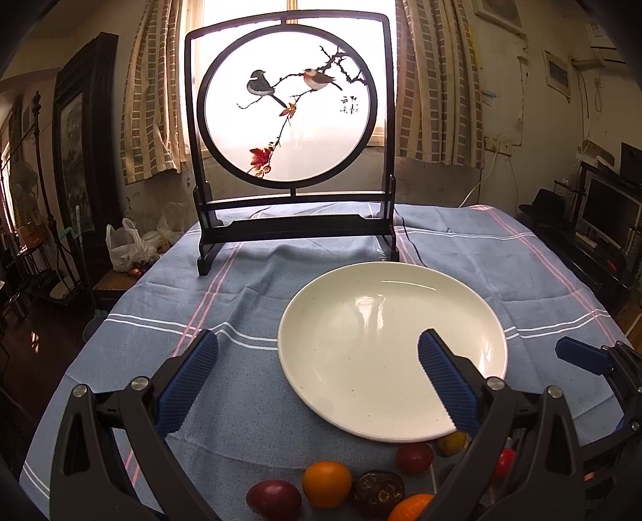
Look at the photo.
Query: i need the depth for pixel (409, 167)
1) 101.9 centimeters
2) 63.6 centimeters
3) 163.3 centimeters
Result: 1
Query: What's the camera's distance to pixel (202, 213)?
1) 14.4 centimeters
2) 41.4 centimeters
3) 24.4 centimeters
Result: 2
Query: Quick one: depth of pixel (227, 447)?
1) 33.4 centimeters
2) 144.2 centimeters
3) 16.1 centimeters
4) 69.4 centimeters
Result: 3
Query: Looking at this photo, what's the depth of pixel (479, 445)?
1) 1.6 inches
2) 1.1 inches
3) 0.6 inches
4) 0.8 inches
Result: 1
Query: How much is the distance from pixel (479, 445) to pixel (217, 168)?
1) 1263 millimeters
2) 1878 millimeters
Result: 1
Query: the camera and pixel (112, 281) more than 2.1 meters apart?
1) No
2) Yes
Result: 1
